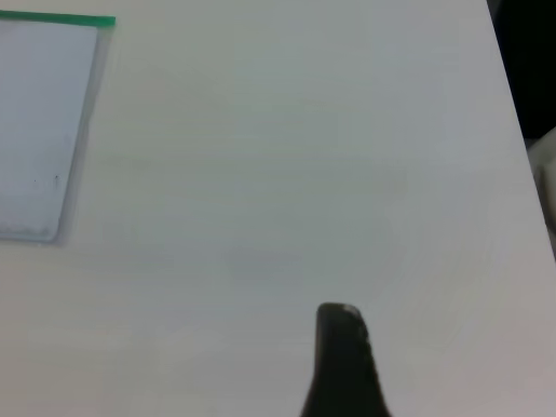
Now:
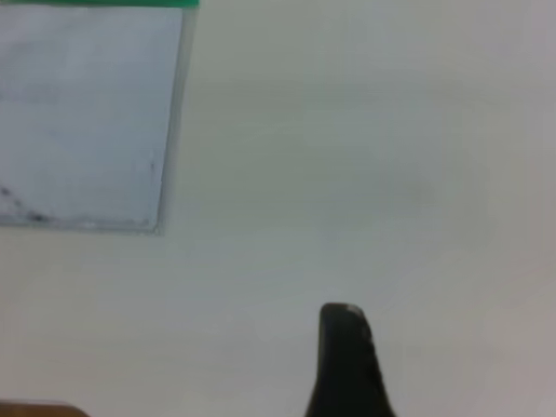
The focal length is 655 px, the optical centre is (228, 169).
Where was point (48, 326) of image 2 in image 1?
out of view
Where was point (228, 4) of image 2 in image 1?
[143, 28]
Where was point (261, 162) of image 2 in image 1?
[169, 178]
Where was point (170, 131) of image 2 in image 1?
[76, 143]
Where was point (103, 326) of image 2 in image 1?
out of view
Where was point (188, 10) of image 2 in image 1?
[103, 29]
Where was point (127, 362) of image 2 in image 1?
[14, 377]
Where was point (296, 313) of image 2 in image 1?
[197, 327]
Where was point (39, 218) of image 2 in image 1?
out of view
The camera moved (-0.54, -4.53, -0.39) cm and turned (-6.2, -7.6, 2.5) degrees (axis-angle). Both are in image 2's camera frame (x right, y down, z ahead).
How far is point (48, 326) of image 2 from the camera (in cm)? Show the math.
Match in image 1: out of view, so can't triangulate
Depth ~ 49.6 cm
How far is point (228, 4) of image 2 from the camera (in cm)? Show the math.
Match in image 1: (143, 28)
Lens distortion: small
Without the rotation = (143, 28) rotated by (6.2, 7.6, -2.5) degrees = (221, -45)
Shift in y = -45 - 4 = -49 px
Pixels from centre = -45 - 169 = -214 px
Depth = (focal length * move down - pixels from centre * move ahead) / shift = (655 * (-4.53) - (-214) * (-0.39)) / (-49) = (-2967.15 - 83.46) / (-49) = -3050.61 / (-49) = 62.3 cm
